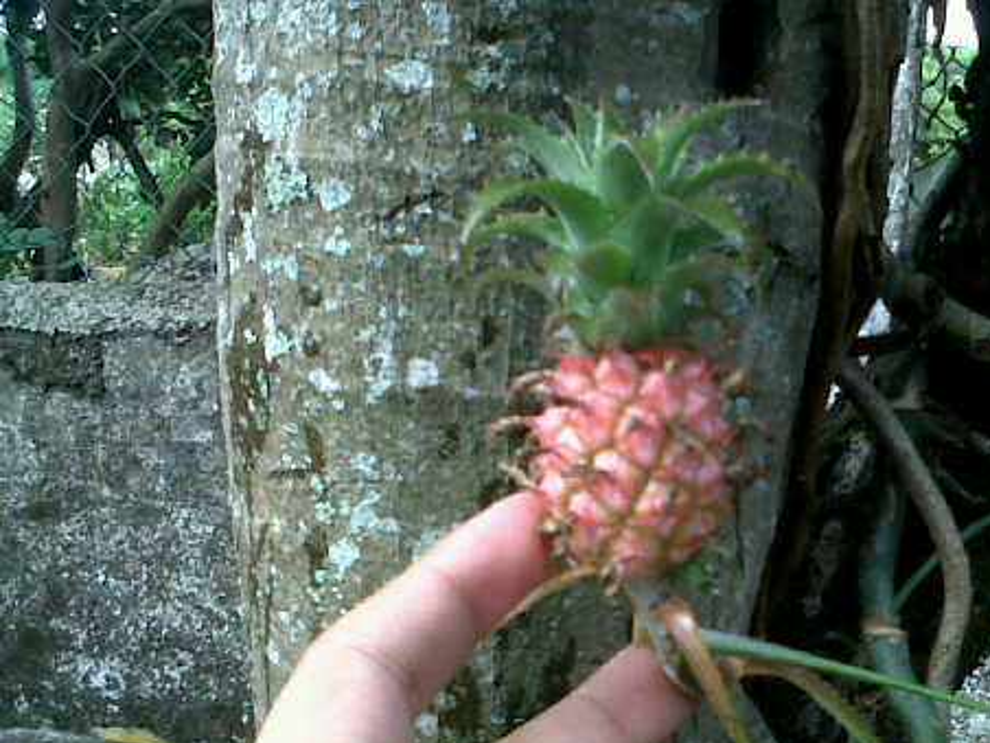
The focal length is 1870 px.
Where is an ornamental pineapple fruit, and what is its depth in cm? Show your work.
Location: (625, 332)
Opposite edges: (612, 112), (638, 577)
Apparent span = √((638 - 612)² + (577 - 112)²) = 466 px
Actual span ≈ 9.4 cm
Distance from the camera = focal length · actual span / apparent span = 1870 · 9.4 / 466 = 37.7 cm
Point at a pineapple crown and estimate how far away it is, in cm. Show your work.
Location: (620, 224)
Opposite edges: (476, 198), (747, 246)
Apparent span = √((747 - 476)² + (246 - 198)²) = 275 px
Actual span ≈ 5.5 cm
Distance from the camera = focal length · actual span / apparent span = 1870 · 5.5 / 275 = 37.4 cm
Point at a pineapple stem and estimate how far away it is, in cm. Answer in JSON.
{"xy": [734, 724], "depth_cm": 37.8}
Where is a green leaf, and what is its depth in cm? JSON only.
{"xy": [923, 691], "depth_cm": 38.1}
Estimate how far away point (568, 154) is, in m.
0.375
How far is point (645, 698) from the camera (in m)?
0.447
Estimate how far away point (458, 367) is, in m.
0.438
